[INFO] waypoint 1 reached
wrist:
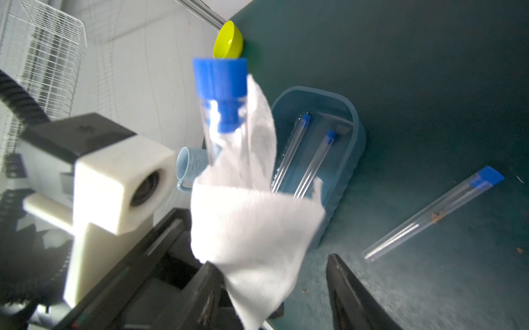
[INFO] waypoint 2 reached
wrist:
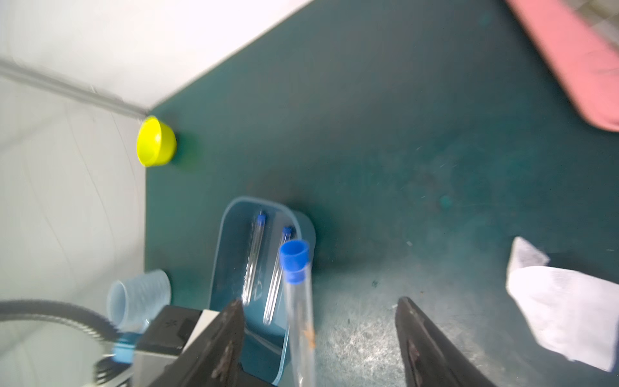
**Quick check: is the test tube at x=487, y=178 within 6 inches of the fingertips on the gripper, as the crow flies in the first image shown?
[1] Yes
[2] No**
[2] No

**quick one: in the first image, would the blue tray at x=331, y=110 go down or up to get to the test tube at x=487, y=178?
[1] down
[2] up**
[1] down

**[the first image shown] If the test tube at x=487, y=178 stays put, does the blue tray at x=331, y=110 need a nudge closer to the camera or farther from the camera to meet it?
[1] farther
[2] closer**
[2] closer

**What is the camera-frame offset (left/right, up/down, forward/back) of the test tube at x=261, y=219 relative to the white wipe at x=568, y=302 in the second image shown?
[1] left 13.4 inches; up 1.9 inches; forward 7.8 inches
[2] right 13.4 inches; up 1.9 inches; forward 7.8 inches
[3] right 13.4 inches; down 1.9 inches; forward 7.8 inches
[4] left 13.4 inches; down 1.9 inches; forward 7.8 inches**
[1] left 13.4 inches; up 1.9 inches; forward 7.8 inches

